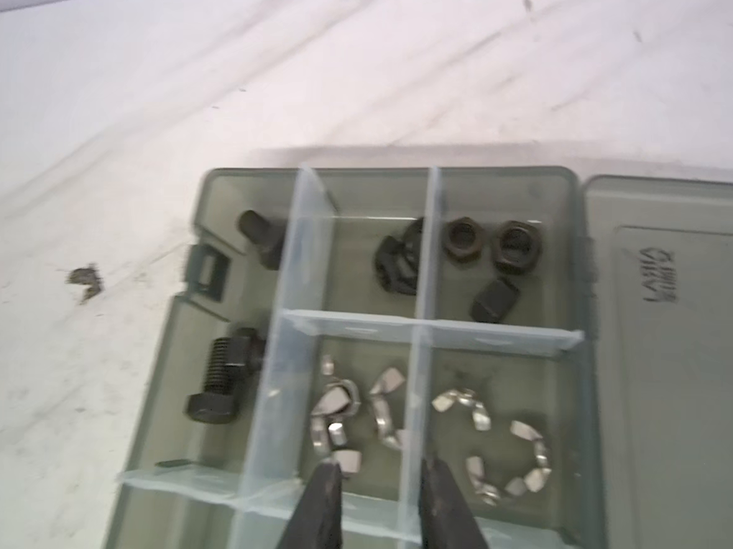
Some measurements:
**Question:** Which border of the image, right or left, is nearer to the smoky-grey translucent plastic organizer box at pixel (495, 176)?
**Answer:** Right

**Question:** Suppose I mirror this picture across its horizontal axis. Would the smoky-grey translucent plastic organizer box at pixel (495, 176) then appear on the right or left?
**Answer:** Right

